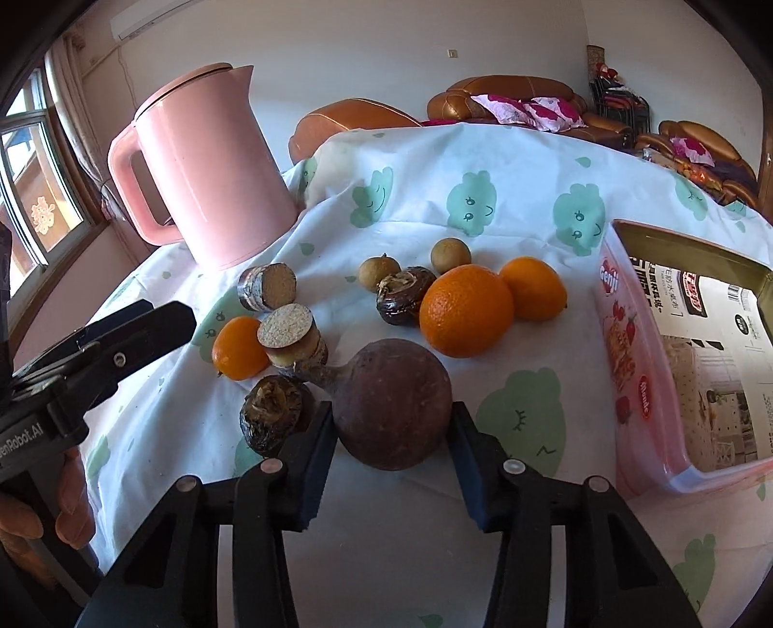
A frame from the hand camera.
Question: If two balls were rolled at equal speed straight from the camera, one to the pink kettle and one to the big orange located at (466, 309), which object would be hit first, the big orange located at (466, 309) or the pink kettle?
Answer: The big orange.

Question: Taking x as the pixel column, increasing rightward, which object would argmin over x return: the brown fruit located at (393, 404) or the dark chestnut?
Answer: The dark chestnut.

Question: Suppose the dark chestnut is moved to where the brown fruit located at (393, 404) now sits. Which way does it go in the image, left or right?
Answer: Right.

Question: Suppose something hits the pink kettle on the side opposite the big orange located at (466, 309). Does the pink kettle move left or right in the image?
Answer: Right.

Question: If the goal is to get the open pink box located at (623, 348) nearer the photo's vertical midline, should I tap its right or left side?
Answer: Right.

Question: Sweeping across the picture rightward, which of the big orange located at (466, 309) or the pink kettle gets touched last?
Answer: The big orange.

